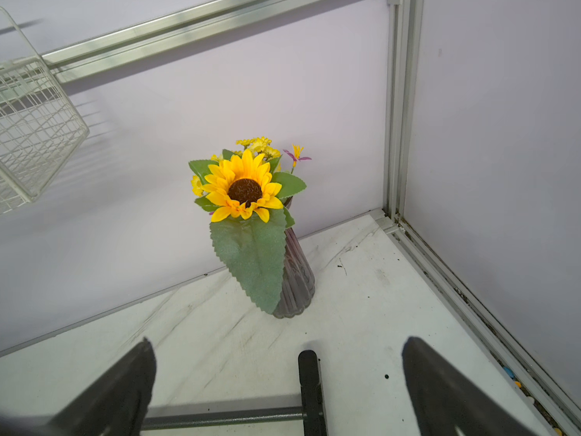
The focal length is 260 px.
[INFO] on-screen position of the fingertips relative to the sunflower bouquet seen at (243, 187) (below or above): below
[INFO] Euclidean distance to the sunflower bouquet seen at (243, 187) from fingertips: 7.5 inches
